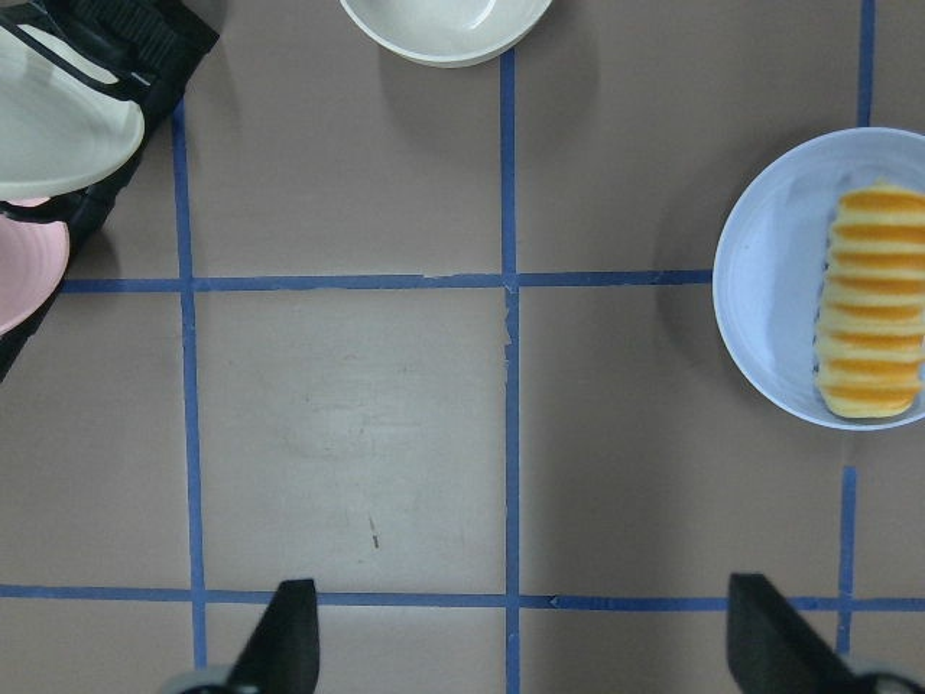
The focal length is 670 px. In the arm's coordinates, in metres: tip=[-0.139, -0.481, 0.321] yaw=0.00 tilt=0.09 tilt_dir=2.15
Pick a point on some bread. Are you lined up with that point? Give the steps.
Bread: pixel (867, 304)
Going straight down, the gripper lands at: (510, 411)
Offset right in the picture ≈ 0.231 m
Offset up in the picture ≈ 0.073 m
Picture right, in the arm's axes = (cos(yaw), sin(yaw)) = (cos(0.00), sin(0.00)) = (1.000, 0.000)
Picture up, in the arm's axes = (-sin(yaw), cos(yaw)) = (0.000, 1.000)
Move = offset right * picture right + offset up * picture up = 0.231 * (1.000, 0.000) + 0.073 * (0.000, 1.000) = (0.231, 0.073) m
Target = tip + move = (-0.139, -0.481) + (0.231, 0.073) = (0.092, -0.408) m
Length of the move = sqrt(0.231^2 + 0.073^2) = 0.242 m
Lined up (within 0.02 m)? 0.242 >= 0.02, so no
